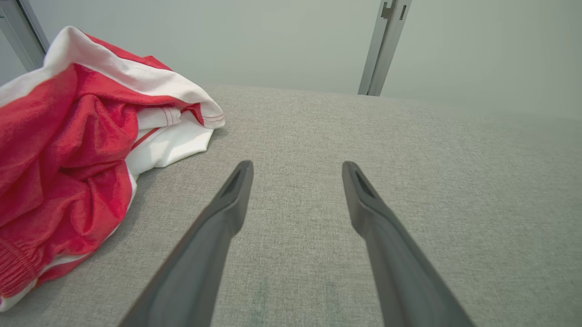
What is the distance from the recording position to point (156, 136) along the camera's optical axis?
0.758 ft

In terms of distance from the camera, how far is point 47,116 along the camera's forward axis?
0.437 ft

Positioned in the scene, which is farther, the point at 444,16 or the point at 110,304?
the point at 444,16

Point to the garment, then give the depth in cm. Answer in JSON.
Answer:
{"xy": [67, 149], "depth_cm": 14.3}

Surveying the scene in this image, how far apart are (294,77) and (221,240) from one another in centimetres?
66.8

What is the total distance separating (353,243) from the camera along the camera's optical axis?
18.7 cm

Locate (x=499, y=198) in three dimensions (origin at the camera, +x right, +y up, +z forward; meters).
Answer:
(0.222, -0.044, 0.229)

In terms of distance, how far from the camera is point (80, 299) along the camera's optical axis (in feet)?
0.485

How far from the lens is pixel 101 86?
0.184 meters

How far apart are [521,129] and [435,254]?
33.7 centimetres

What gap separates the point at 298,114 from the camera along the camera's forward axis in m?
0.336

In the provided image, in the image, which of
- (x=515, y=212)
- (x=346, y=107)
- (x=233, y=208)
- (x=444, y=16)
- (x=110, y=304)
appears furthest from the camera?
(x=444, y=16)

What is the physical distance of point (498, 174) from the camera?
0.842 ft

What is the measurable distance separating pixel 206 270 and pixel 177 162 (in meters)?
0.211

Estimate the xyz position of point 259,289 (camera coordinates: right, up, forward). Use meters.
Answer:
(-0.023, -0.097, 0.161)

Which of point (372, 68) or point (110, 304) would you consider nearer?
point (110, 304)

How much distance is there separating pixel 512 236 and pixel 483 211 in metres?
0.030

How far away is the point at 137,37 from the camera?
2.005 ft
